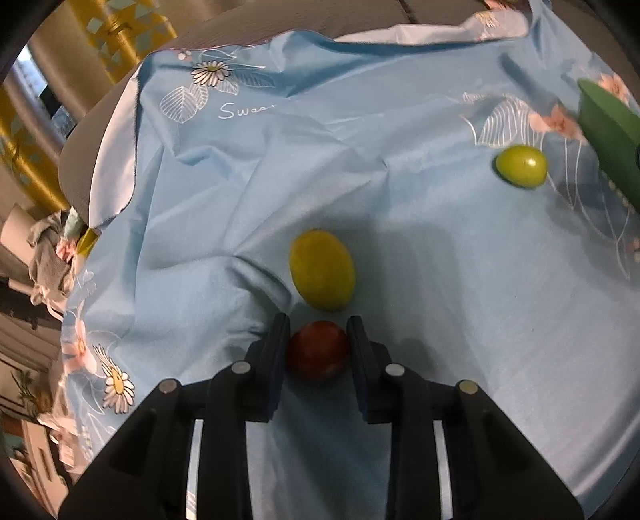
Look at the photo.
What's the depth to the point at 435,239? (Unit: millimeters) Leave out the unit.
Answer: 140
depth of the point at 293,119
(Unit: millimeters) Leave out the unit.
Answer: 234
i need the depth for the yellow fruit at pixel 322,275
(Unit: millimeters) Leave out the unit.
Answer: 118
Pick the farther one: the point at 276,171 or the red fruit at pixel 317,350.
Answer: point at 276,171
